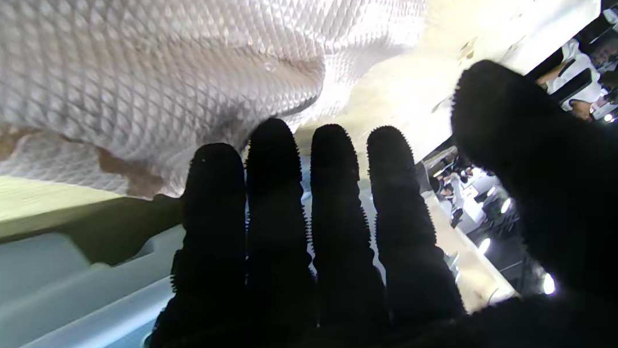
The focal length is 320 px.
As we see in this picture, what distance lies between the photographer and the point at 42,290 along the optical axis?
0.149m

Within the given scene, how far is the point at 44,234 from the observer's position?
0.169 metres

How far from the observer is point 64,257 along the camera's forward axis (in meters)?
0.165

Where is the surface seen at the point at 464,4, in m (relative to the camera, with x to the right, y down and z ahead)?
(0.124, -0.134, 0.237)

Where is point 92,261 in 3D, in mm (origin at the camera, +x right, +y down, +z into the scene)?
(-126, 51, 194)

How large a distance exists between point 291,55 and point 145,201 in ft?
0.436

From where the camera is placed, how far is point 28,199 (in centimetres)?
14.5

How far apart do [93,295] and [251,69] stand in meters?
0.128

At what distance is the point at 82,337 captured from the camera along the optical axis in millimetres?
128

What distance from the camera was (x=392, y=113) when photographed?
0.382 meters

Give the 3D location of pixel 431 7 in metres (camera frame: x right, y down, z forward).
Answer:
(0.086, -0.116, 0.210)

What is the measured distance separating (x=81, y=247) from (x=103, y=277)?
0.037 meters

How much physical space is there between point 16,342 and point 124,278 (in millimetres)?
44

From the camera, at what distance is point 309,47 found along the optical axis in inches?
6.31

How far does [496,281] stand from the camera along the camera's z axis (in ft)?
3.227

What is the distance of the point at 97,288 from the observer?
158 mm
